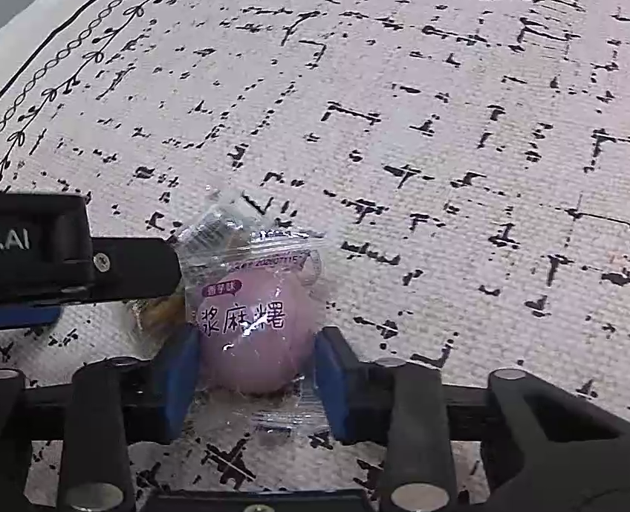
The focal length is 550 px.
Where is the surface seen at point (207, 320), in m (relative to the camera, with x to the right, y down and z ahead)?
(-0.027, 0.016, 0.137)

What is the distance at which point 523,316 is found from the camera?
151 mm

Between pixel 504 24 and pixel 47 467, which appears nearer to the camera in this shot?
pixel 47 467

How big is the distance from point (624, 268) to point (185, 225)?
0.154 meters

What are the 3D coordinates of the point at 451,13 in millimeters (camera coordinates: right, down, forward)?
(65, -110, 235)

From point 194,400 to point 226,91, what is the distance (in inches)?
5.64

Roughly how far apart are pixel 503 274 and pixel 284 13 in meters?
0.183

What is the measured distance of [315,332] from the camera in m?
0.138

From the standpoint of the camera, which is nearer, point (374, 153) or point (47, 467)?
point (47, 467)

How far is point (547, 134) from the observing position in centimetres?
18.7

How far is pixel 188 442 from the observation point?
0.158 m

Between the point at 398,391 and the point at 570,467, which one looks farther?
the point at 398,391

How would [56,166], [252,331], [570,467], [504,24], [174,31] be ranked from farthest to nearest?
[174,31] > [56,166] > [504,24] > [252,331] > [570,467]

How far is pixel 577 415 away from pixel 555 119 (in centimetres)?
14.2

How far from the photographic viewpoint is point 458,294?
162 millimetres

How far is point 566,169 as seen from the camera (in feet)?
0.579

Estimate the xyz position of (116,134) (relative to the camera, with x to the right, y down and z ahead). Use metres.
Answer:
(-0.093, -0.057, 0.246)

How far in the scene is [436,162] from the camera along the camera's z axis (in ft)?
0.635

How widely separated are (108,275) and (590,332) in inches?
5.02

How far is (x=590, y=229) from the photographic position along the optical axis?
0.529 feet

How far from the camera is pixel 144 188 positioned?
222 mm

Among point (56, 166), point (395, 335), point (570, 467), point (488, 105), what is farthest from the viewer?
point (56, 166)

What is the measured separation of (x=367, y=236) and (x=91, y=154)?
141 mm
